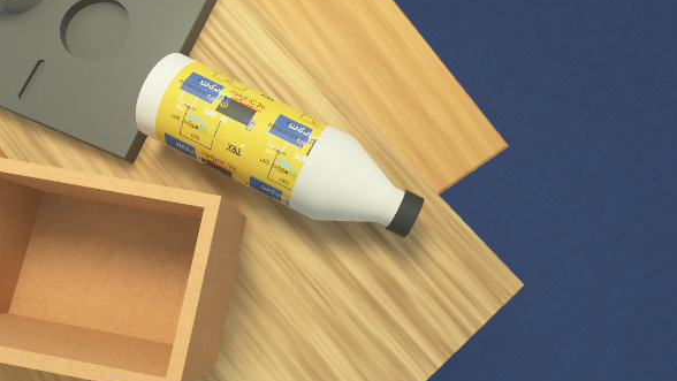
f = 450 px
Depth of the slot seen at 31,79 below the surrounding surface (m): 0.003 m
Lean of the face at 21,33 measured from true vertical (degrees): 90 deg
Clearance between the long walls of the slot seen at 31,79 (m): 0.007 m
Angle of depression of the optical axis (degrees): 79 deg
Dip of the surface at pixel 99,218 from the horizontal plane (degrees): 0 deg
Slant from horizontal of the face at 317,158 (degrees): 1 deg
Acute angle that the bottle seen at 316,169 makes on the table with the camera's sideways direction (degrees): 26 deg
